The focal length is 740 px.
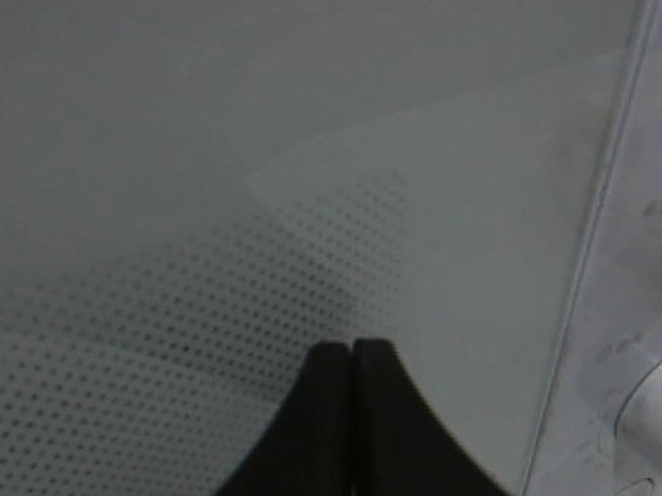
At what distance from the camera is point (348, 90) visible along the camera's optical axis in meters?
0.106

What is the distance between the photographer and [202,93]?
0.310ft

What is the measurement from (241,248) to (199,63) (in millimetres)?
29

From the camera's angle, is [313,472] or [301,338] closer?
[313,472]

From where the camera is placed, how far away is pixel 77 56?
8.5 cm

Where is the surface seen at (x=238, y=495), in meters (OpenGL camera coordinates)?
(-0.009, -0.025, -0.078)

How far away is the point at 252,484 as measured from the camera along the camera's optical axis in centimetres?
7.9

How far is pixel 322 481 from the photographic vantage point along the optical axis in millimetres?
79

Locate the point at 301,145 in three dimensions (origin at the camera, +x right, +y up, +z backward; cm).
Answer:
(-0.4, 1.5, -10.7)

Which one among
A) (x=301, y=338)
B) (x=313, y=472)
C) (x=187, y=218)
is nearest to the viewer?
(x=313, y=472)

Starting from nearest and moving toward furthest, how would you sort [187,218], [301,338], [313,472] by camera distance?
1. [313,472]
2. [187,218]
3. [301,338]

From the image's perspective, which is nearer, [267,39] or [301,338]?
[267,39]

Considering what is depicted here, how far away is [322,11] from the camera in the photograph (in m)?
0.098

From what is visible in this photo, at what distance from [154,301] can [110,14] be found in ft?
0.134

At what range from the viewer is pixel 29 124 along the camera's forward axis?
86 mm

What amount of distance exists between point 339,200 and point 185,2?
0.040 metres

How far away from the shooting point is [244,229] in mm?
109

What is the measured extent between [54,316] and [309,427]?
3.7 centimetres

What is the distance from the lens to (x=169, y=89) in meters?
0.092

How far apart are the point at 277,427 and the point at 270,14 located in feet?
0.170

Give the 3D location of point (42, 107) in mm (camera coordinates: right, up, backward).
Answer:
(-33, 16, -85)

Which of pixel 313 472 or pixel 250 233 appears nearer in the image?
pixel 313 472

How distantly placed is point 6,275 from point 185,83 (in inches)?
1.28
